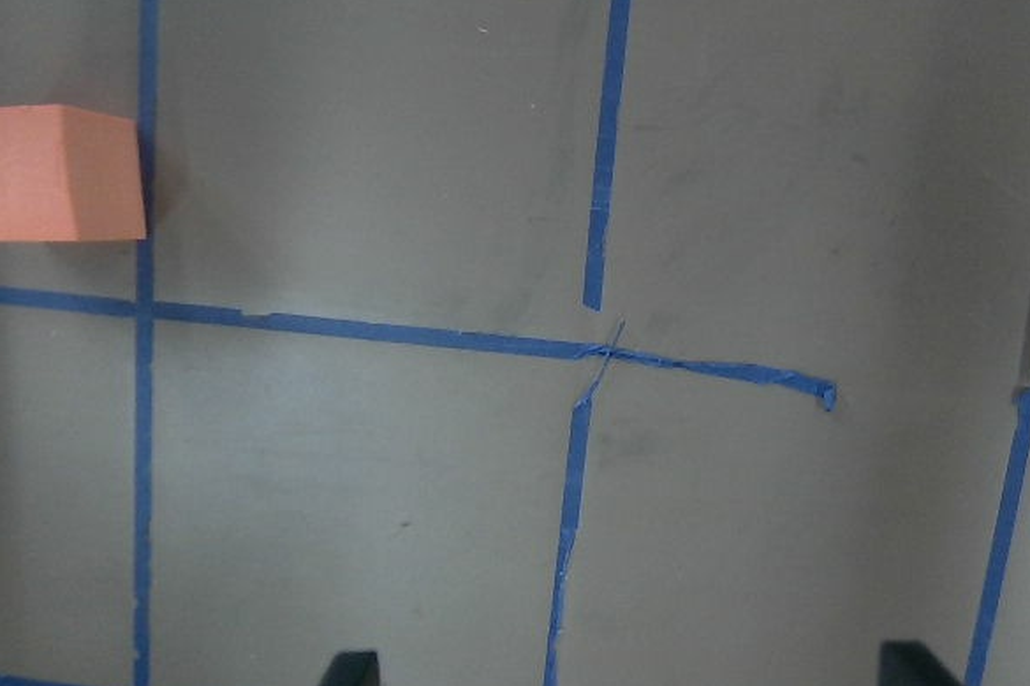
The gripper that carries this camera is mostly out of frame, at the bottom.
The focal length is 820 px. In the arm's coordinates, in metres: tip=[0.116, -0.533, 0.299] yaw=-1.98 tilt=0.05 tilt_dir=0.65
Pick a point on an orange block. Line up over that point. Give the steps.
Orange block: pixel (69, 175)
Going straight down, the gripper lands at: (612, 434)
Gap right in the image ≈ -0.253 m
Gap up in the image ≈ 0.138 m
Image right, in the arm's axes = (cos(yaw), sin(yaw)) = (cos(-1.98), sin(-1.98)) = (-0.398, -0.917)
Image up, in the arm's axes = (-sin(yaw), cos(yaw)) = (0.917, -0.398)
Move = gap right × image right + gap up × image up = -0.253 × (-0.398, -0.917) + 0.138 × (0.917, -0.398) = (0.227, 0.177) m
New position = tip + move = (0.116, -0.533) + (0.227, 0.177) = (0.343, -0.356) m
Length of the move = √(0.227² + 0.177²) = 0.288 m
Lined up to begin with (within 0.02 m)? 0.288 ≥ 0.02, so no
